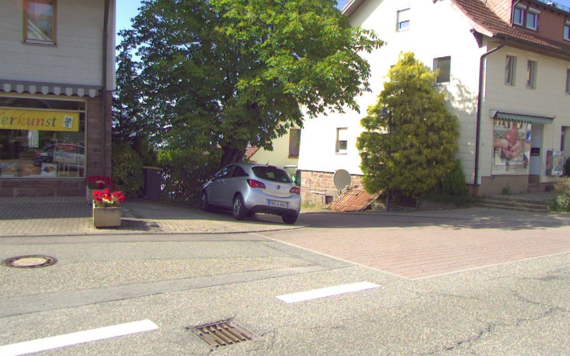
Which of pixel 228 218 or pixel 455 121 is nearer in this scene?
pixel 228 218

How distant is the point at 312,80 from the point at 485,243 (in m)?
5.97

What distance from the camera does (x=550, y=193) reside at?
17.1 m

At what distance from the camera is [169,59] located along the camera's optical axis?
13.2m

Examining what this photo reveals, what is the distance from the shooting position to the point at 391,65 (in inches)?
794

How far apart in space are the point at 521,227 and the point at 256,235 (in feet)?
23.0

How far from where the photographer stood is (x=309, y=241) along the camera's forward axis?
8.37m

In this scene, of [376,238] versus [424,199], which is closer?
[376,238]

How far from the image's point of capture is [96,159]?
1210cm

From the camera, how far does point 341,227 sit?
10.7 metres

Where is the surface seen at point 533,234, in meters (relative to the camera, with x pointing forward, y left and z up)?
(10.55, -5.21, -1.14)

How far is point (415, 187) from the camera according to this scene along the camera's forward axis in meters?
19.4

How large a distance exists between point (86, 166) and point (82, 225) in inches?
175

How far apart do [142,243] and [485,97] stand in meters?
15.7

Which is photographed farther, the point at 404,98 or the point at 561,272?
the point at 404,98

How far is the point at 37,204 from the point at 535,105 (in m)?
20.2

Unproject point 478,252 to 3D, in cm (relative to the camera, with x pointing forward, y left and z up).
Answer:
(819, -319, -119)

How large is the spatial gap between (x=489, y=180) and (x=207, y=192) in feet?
39.2

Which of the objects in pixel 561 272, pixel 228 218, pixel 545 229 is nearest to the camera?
pixel 561 272

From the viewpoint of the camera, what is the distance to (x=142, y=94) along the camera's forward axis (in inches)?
610

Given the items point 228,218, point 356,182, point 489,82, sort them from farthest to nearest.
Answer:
1. point 356,182
2. point 489,82
3. point 228,218

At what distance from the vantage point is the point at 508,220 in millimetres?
13778

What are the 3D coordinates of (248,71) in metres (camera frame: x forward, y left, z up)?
(13.29, 1.08, 2.97)
